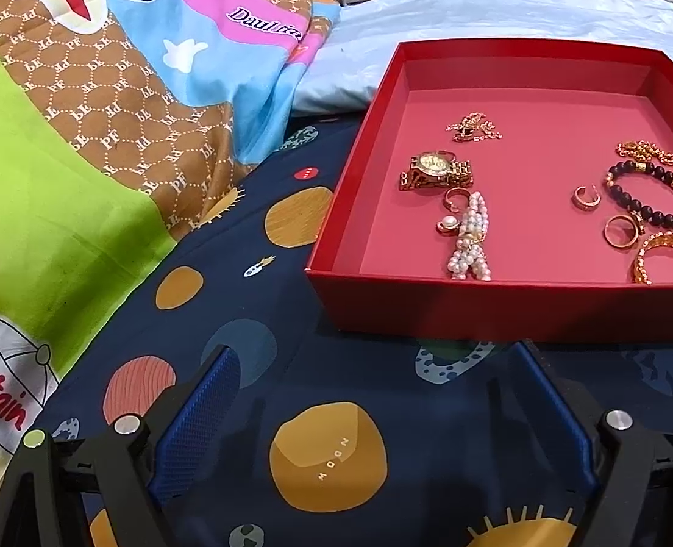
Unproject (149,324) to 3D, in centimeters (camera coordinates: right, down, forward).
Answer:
(-11.5, 3.3, 20.8)

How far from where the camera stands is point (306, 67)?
1.266 feet

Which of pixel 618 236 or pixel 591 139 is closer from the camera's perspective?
pixel 618 236

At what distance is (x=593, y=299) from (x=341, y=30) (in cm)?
61.2

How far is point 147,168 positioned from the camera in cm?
26.6

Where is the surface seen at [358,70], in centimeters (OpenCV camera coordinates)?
(1.9, -20.9, 34.7)

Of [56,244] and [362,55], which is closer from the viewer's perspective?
[56,244]

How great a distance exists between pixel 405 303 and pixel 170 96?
33.3cm

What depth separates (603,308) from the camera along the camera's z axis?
0.11 metres

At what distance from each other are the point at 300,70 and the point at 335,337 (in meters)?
0.33

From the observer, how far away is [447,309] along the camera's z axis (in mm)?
135

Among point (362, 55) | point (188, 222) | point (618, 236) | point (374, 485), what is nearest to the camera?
point (374, 485)

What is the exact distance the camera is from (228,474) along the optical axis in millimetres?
134

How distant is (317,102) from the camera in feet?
1.14

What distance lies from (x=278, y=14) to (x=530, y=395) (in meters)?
0.55

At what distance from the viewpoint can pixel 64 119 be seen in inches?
8.79

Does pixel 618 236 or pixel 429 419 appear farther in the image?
pixel 618 236

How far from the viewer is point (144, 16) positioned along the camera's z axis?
1.007ft

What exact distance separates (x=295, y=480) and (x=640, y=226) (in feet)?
0.69

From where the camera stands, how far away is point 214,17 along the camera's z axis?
387 mm

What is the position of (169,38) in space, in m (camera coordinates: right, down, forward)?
(-0.205, -0.268, 0.345)

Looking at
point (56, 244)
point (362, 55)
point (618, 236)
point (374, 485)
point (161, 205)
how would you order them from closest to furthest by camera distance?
1. point (374, 485)
2. point (618, 236)
3. point (56, 244)
4. point (161, 205)
5. point (362, 55)

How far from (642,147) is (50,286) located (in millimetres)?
407
